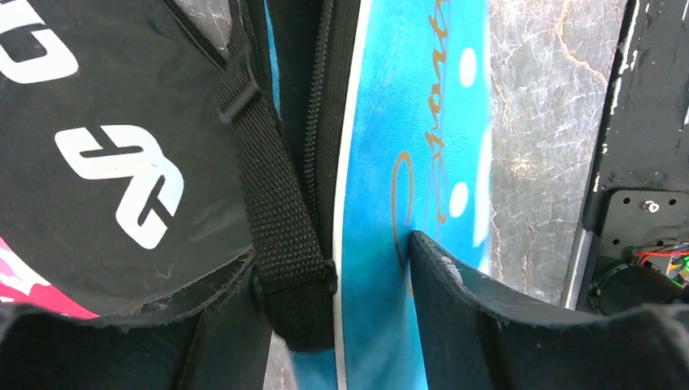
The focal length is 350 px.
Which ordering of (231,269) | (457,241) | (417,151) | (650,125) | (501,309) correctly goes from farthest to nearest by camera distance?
(650,125) → (457,241) → (417,151) → (231,269) → (501,309)

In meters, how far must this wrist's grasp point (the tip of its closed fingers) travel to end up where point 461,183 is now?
0.069

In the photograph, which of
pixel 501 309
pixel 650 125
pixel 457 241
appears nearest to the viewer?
pixel 501 309

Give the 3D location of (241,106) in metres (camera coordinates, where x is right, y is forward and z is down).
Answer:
(-0.031, 0.102, -0.026)

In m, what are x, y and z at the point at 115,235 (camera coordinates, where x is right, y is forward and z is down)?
(-0.195, 0.291, 0.032)

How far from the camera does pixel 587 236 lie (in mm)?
332

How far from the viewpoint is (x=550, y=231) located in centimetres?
33.3

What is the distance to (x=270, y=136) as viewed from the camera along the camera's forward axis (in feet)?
0.329

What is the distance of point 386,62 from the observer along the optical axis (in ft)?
0.369

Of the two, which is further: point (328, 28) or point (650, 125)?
point (650, 125)

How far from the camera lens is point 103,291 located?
29.6cm

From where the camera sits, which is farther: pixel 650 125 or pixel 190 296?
pixel 650 125

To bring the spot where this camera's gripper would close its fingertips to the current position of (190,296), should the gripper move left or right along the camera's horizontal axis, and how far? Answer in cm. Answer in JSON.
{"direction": "left", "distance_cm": 3.5}

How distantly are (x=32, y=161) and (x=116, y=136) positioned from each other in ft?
0.215

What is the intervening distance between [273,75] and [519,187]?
0.930 ft

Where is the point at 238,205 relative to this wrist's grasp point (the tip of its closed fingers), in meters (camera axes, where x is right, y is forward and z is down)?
(-0.093, 0.152, -0.011)

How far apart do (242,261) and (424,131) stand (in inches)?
3.27

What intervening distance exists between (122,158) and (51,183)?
0.058 meters

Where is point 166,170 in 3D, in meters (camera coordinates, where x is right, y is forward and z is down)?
(-0.151, 0.289, -0.022)

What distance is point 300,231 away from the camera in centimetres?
9.9

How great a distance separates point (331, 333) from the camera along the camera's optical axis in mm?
108

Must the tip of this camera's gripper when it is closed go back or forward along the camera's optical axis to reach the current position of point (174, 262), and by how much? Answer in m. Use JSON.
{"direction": "forward", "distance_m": 0.151}

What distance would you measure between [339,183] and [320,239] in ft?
0.058

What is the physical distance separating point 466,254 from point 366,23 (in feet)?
0.451

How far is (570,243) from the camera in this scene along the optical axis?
335 mm

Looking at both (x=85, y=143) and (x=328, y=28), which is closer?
(x=328, y=28)

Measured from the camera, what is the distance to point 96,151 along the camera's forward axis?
10.94 inches
